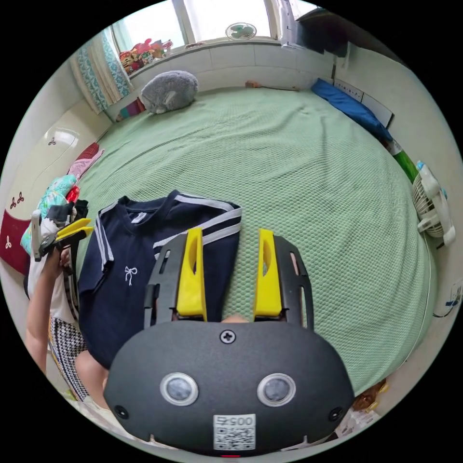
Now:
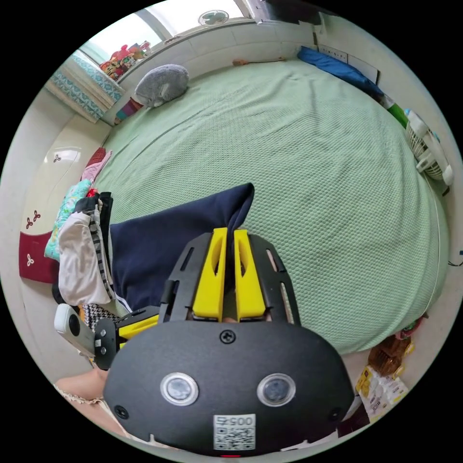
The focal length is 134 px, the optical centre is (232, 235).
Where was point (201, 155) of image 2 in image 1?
[183, 189]
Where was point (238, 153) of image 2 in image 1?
[225, 199]
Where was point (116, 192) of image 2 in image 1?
[92, 203]
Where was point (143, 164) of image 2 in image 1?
[124, 180]
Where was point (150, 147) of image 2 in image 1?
[136, 161]
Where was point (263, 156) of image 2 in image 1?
[255, 210]
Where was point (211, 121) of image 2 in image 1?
[204, 147]
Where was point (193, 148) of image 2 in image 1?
[177, 177]
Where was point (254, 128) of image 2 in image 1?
[252, 167]
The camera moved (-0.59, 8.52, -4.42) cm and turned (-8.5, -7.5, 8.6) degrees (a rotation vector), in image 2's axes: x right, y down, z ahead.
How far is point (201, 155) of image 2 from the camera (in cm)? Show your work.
Match in image 1: (183, 189)
Lens distortion: too large to triangulate
Estimated depth ≈ 31.2 cm
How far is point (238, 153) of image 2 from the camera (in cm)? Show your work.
Match in image 1: (225, 199)
Lens distortion: too large to triangulate
Estimated depth ≈ 27.0 cm
